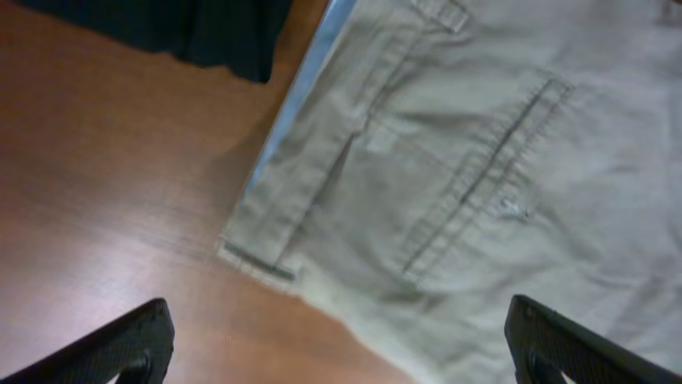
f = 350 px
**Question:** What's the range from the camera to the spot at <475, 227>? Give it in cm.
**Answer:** ~22.5 centimetres

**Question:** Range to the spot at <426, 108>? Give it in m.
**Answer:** ~0.205 metres

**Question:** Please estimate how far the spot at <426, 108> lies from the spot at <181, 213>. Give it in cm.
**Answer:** ~17.6 centimetres

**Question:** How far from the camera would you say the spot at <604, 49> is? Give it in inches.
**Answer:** ~7.4 inches

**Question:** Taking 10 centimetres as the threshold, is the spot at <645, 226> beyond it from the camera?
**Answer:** yep

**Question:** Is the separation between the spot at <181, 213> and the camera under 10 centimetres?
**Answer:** nope

